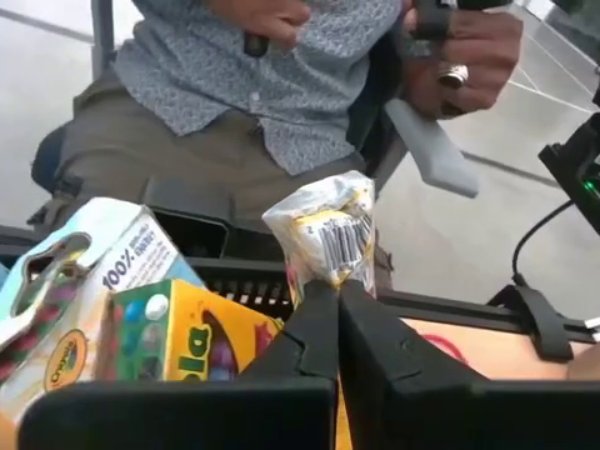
Please compute the straight-line distance between point [373, 415] and the yellow packet seen at [328, 231]. (in centimeters)

4.8 centimeters

How far off is the yellow packet seen at [328, 231] from whoever took this picture? (in centimeters)

10.7 centimeters

Camera-to-point [315, 246] range? (in centimeters)

10.5 centimeters

What's the camera depth reading for point [279, 274]? (in centimeters)

18.7 centimeters

